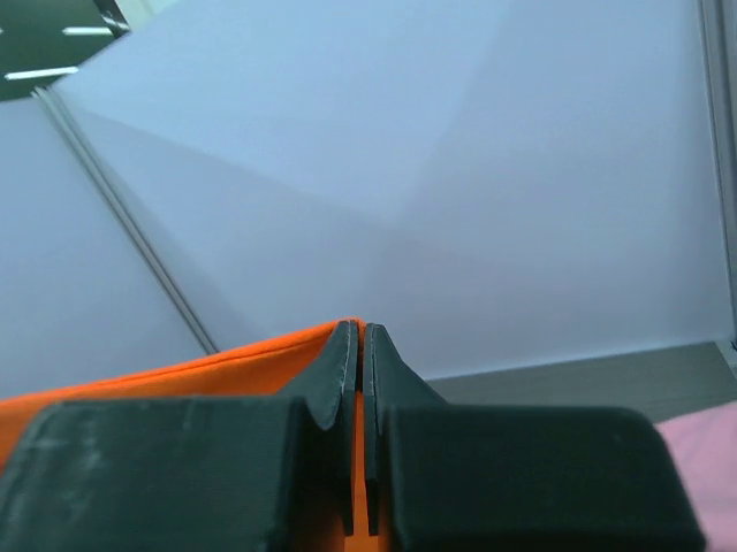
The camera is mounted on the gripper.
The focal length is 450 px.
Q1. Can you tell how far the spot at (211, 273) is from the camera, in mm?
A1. around 1126 mm

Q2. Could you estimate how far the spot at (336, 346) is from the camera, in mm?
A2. around 113 mm

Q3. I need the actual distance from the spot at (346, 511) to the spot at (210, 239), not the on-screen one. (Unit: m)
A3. around 1.075 m

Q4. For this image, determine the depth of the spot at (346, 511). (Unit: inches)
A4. around 2.9 in

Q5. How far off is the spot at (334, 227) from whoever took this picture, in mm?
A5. around 956 mm

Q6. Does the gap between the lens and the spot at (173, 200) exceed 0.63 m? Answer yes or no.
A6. yes

